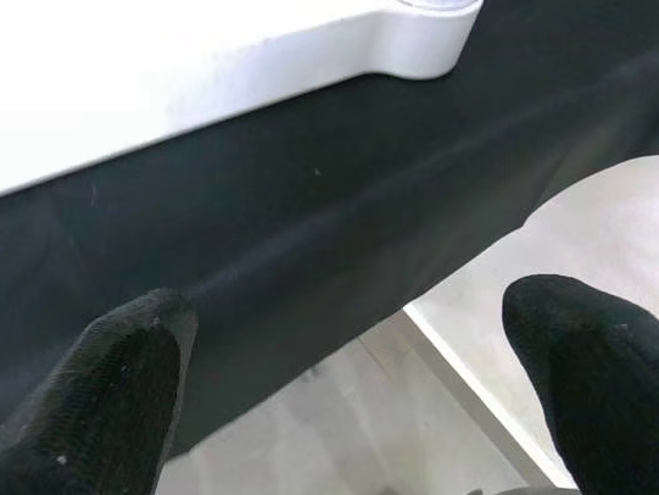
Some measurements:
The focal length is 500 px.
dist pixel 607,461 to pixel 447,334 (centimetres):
80.1
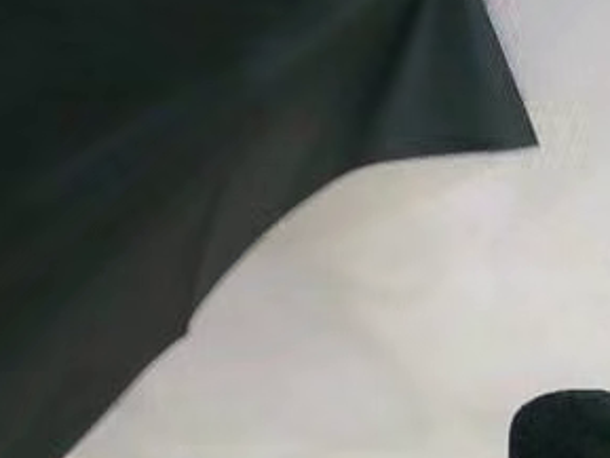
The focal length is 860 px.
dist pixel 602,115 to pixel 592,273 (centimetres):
8.7
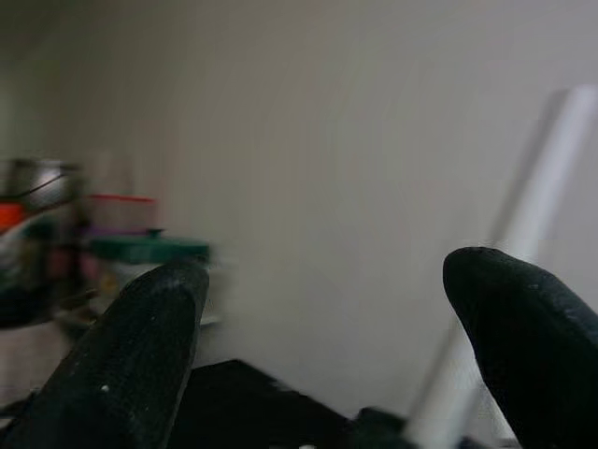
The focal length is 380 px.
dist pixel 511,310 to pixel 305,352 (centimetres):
82.8
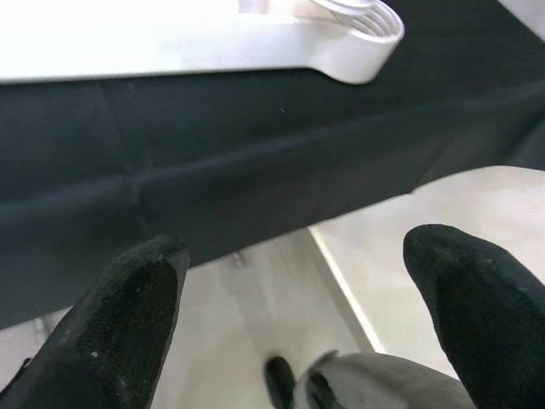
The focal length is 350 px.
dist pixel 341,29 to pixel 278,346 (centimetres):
75.8
